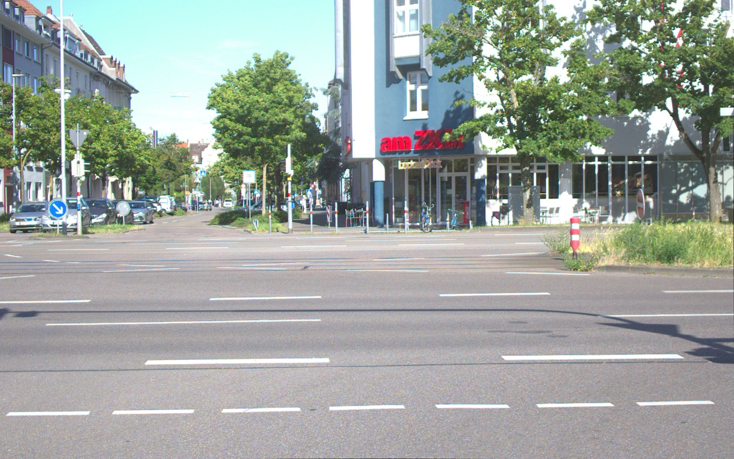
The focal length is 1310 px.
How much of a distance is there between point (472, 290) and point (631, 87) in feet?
114

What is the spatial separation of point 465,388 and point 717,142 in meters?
43.7

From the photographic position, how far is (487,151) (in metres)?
53.9

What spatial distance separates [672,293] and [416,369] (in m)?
7.64

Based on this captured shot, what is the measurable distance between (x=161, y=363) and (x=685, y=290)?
29.5 ft

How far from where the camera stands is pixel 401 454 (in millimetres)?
7404

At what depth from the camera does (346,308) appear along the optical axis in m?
15.8

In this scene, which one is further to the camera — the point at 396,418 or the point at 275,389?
the point at 275,389

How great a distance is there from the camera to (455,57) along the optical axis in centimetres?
5463

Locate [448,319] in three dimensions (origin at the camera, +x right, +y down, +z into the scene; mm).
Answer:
(919, 1026, 14357)

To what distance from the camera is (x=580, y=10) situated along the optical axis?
181ft

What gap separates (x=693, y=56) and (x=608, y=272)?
28792 millimetres

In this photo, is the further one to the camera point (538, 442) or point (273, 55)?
point (273, 55)

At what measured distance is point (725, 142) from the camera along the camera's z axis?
2229 inches

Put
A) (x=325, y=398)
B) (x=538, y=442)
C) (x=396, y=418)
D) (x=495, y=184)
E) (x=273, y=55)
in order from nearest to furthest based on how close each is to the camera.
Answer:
(x=538, y=442) → (x=396, y=418) → (x=325, y=398) → (x=495, y=184) → (x=273, y=55)

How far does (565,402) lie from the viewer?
9.07m

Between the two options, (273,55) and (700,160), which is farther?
(273,55)

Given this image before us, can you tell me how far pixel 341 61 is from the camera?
58489 mm

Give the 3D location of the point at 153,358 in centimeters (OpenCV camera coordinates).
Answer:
(-183, 116, 1138)

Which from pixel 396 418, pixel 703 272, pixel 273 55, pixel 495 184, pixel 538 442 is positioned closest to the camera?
pixel 538 442

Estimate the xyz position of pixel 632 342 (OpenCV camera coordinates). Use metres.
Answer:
(2.51, 1.10, 12.28)

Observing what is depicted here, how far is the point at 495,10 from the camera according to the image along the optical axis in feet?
149

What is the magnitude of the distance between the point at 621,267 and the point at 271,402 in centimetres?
1284
